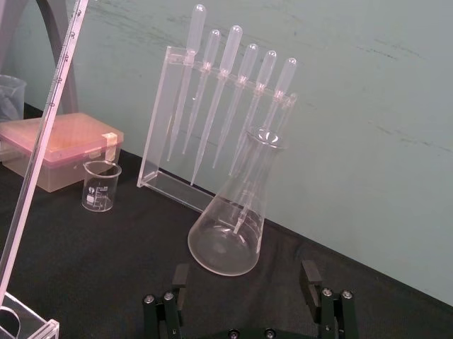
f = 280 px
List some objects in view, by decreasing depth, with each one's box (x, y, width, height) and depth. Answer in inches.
clear acrylic pipette rack: [137, 26, 160, 185], 16.7 in
clear plastic cup: [0, 75, 26, 47], 15.0 in
pink lidded plastic box: [0, 113, 124, 79], 13.5 in
clear plastic pipette: [183, 30, 38, 124], 12.7 in
glass erlenmeyer flask: [188, 128, 95, 148], 12.4 in
clear plastic pipette: [212, 44, 46, 124], 12.3 in
clear plastic pipette: [190, 25, 53, 160], 12.1 in
clear plastic pipette: [229, 50, 48, 125], 12.0 in
clear plastic pipette: [263, 58, 34, 71], 12.0 in
clear plastic pipette: [167, 4, 39, 157], 12.0 in
small glass beaker: [82, 160, 40, 52], 11.9 in

